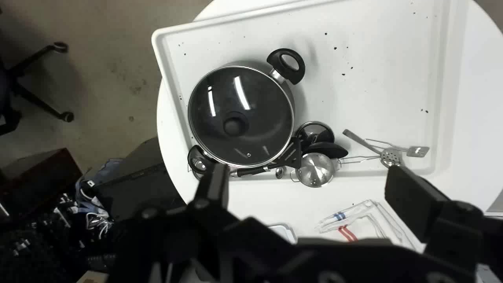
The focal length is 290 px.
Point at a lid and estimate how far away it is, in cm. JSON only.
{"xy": [258, 106], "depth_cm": 65.4}
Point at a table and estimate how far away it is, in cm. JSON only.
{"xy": [271, 204], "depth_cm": 88.9}
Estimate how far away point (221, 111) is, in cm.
67.8
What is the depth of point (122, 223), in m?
1.409
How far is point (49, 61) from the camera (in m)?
1.655
